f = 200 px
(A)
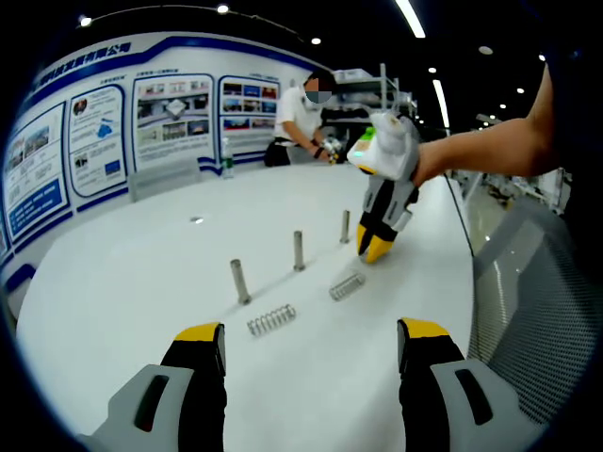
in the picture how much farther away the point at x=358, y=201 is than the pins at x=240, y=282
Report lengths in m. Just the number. 0.385
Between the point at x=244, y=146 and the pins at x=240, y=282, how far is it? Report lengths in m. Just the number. 2.552
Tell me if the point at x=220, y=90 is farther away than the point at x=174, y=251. Yep
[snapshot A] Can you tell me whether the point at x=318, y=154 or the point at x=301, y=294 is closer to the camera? point at x=301, y=294
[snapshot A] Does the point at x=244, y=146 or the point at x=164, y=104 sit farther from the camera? point at x=244, y=146
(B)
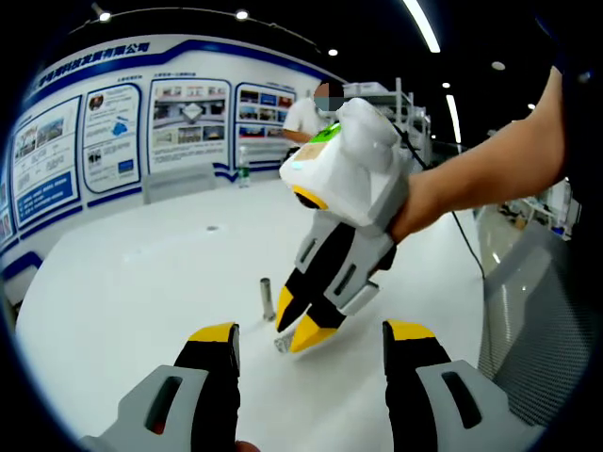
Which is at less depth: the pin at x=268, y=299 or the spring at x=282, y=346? spring
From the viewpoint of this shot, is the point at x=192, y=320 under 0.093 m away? Nope
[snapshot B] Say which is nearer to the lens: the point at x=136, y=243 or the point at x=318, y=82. point at x=136, y=243
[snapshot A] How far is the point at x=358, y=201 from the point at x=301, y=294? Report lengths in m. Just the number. 0.427
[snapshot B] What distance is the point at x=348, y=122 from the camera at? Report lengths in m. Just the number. 0.094
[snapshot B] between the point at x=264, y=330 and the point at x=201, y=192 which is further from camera point at x=201, y=192
